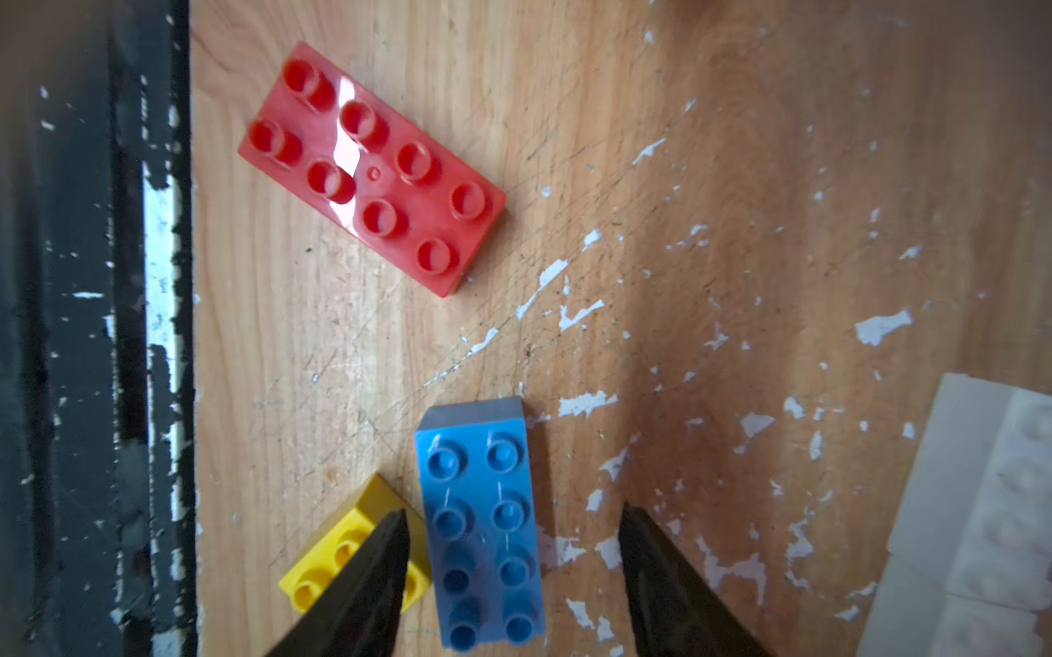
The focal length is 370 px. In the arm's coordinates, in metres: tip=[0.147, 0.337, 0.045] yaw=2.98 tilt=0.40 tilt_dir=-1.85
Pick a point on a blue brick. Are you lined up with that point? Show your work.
Blue brick: pixel (483, 529)
Going straight down, the gripper lands at: (516, 509)
Gap right in the image ~ -0.009 m
Gap up in the image ~ -0.007 m
Image right, in the arm's axes = (cos(yaw), sin(yaw)) = (cos(2.98), sin(2.98)) = (-0.987, 0.161)
Image up, in the arm's axes = (-sin(yaw), cos(yaw)) = (-0.161, -0.987)
Move = gap right * image right + gap up * image up = -0.009 * (-0.987, 0.161) + (-0.007) * (-0.161, -0.987) = (0.010, 0.005) m
Goal = tip + move = (0.147, 0.337) + (0.010, 0.005) = (0.157, 0.342) m
Length of the move = sqrt(0.010**2 + 0.005**2) = 0.011 m
Lined up (within 0.02 m)? 0.011 < 0.02, so yes
